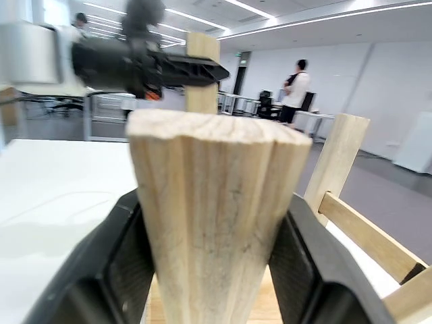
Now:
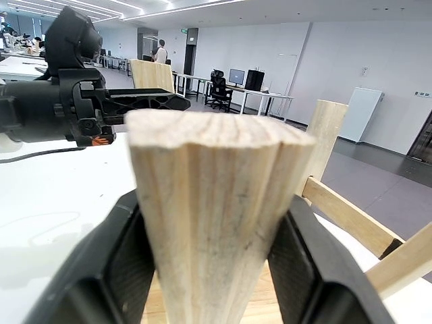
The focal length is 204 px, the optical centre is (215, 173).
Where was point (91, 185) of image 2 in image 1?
hidden
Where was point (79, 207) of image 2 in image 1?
hidden
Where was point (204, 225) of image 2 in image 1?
moved
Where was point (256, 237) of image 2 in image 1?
on the gripper
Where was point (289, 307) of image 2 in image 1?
on the gripper
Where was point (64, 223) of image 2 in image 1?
hidden
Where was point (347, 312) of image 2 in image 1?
on the gripper
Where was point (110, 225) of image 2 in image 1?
on the gripper
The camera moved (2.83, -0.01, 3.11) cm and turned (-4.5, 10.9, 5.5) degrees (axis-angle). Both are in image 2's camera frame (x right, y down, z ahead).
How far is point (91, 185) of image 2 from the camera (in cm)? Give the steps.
Match in image 1: hidden, so can't triangulate
Estimated depth ≈ 37.6 cm
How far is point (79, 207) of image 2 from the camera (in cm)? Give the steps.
Match in image 1: hidden, so can't triangulate
Estimated depth ≈ 32.2 cm
